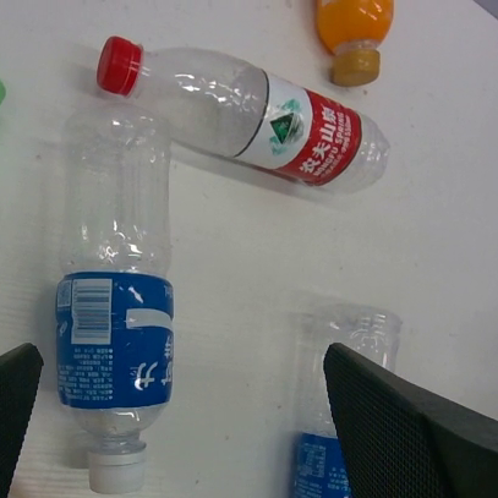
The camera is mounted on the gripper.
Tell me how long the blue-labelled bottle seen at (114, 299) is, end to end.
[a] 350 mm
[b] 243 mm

b

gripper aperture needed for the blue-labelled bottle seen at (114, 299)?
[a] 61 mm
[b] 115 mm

a

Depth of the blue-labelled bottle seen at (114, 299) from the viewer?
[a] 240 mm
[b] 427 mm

a

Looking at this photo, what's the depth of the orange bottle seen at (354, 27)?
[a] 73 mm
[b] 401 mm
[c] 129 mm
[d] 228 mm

b

